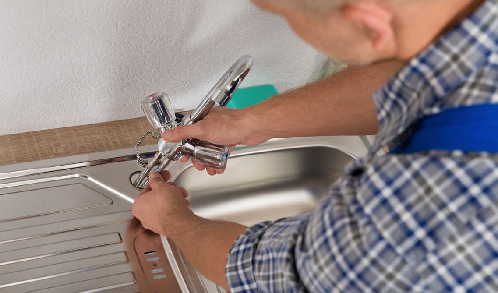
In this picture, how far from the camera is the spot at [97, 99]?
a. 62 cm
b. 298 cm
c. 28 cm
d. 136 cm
d.
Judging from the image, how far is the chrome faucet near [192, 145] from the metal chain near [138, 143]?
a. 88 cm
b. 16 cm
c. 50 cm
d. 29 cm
b.
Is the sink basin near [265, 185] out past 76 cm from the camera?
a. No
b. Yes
b.
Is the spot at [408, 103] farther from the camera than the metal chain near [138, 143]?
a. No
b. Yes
a.
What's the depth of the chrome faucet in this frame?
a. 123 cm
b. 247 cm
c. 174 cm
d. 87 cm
a.
